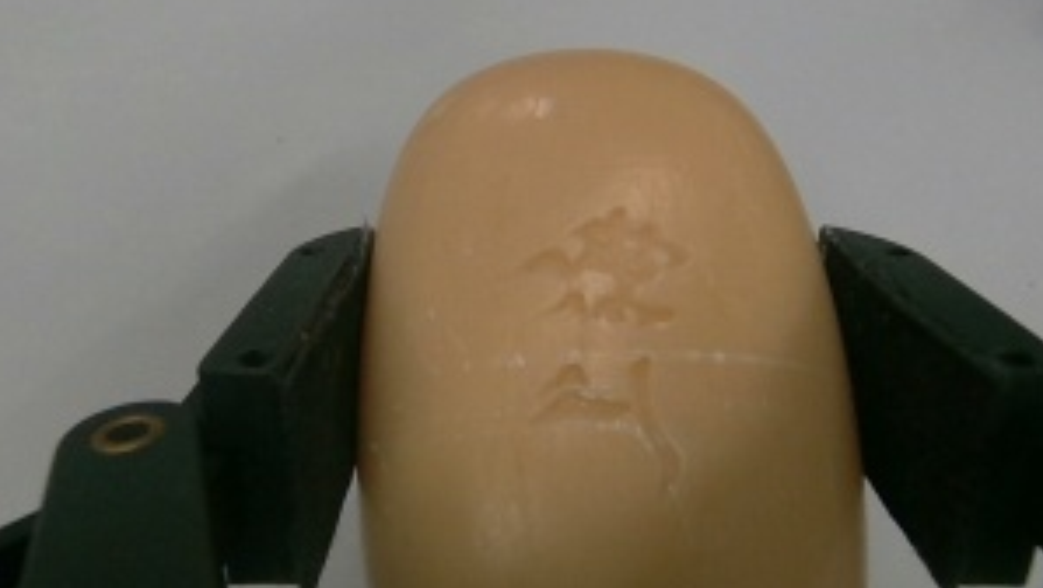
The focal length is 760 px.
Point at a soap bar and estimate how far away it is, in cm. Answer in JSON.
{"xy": [610, 453], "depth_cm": 7.2}
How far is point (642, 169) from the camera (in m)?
0.085
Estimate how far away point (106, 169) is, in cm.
17.1
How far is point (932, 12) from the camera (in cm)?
19.6
